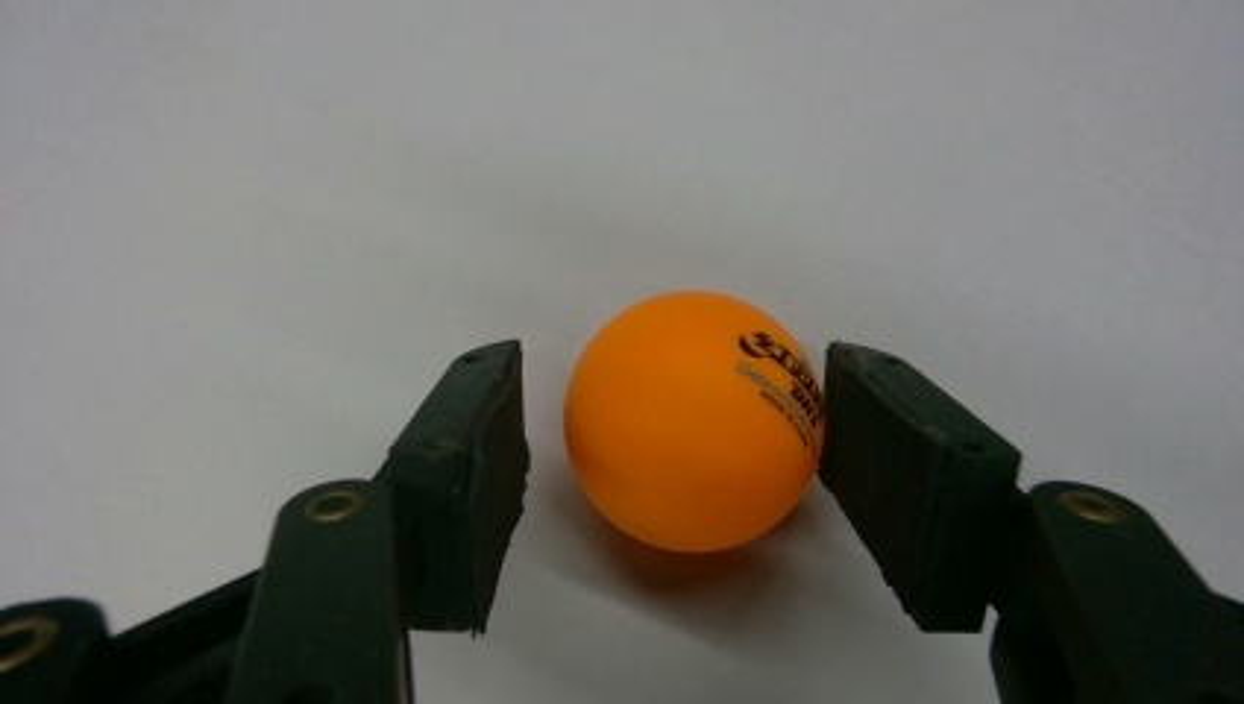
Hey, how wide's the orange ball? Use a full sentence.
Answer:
The orange ball has a width of 0.034 m.
